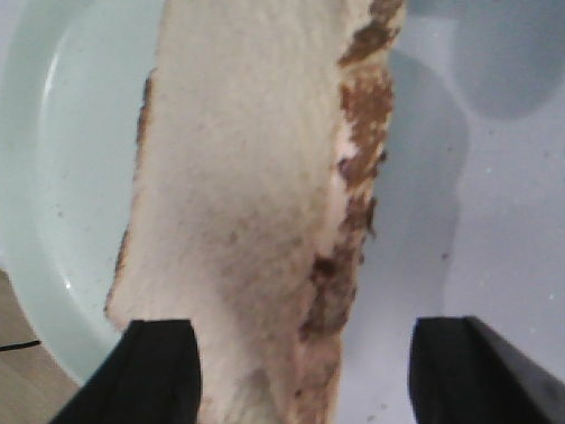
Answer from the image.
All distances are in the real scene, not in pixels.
direct distance point (x=128, y=375)–point (x=478, y=316): 0.100 m
direct distance point (x=417, y=266)–point (x=108, y=177): 0.138 m
direct distance point (x=223, y=241)–point (x=513, y=307): 0.083 m
point (x=478, y=316) range from camera: 0.157 m
point (x=557, y=234) range from camera: 0.146 m
lens-to-point (x=417, y=266) distance: 0.167 m
range to point (x=128, y=375): 0.105 m
